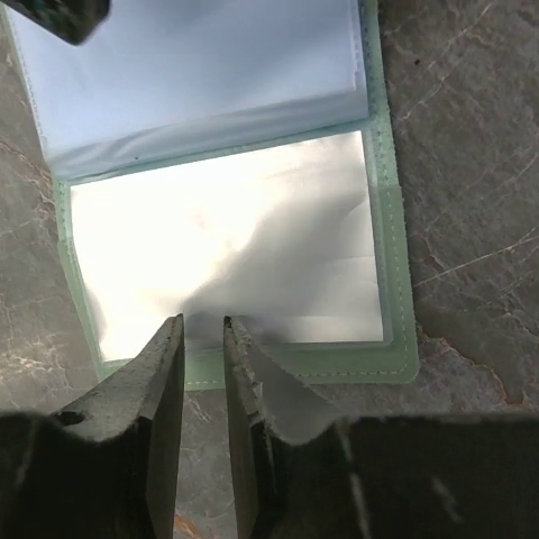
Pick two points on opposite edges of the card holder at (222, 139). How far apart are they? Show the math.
Actual size ~ 10.7 cm
Opposite edges: (57, 208), (396, 179)
Apparent size = sqrt((396 - 57)**2 + (208 - 179)**2) = 340 px
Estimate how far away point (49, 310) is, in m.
0.17
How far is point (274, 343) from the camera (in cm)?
15.3
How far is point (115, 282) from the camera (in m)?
0.16
